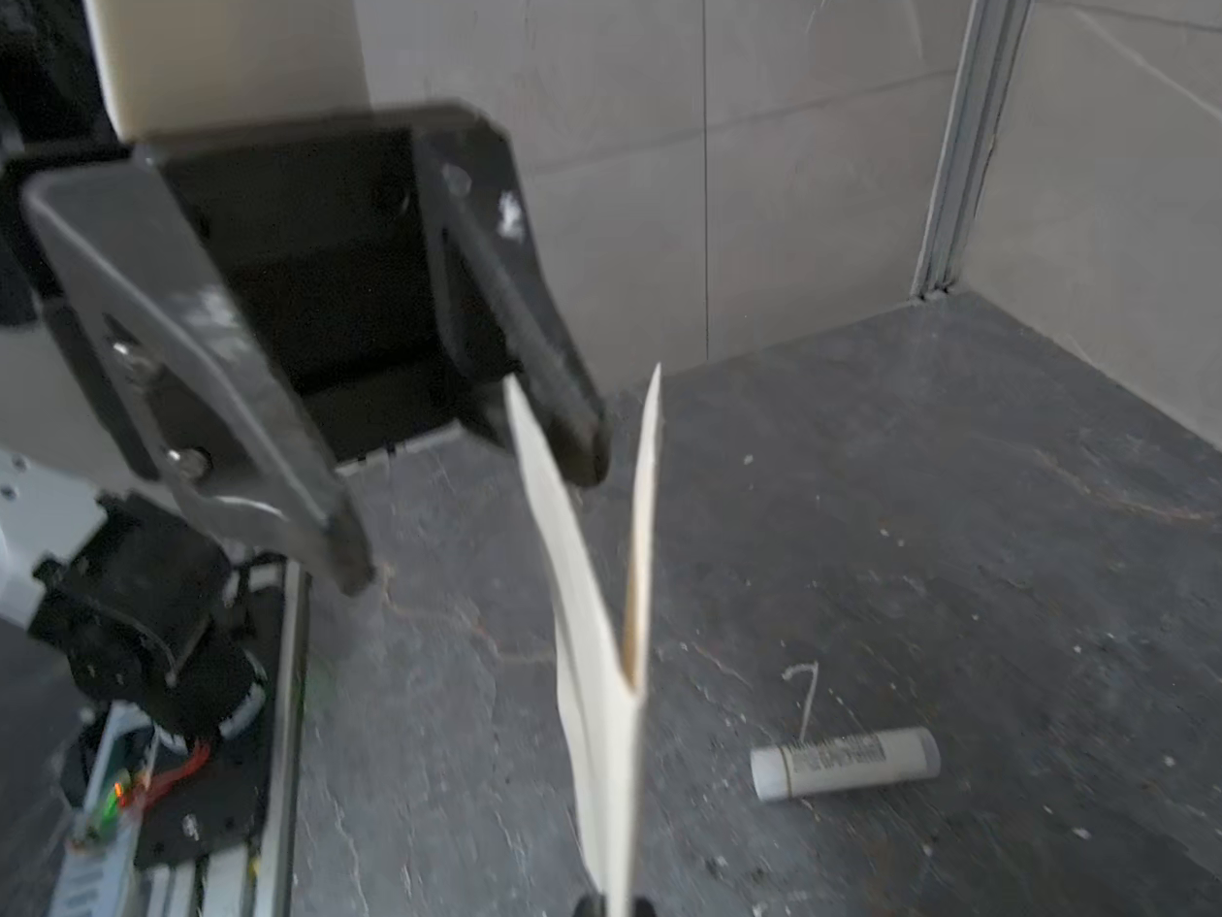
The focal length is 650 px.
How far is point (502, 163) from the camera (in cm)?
14.8
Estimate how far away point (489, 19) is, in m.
0.513
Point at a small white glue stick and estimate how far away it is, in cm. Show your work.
Position in the image: (846, 764)
Endpoints: (753, 777), (938, 750)
Apparent size = sqrt((938 - 753)^2 + (777 - 750)^2) = 187 px
True size: about 10.0 cm
Distance = focal length * true size / apparent size = 650 * 10.0 / 187 = 34.8 cm
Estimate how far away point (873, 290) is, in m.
0.767
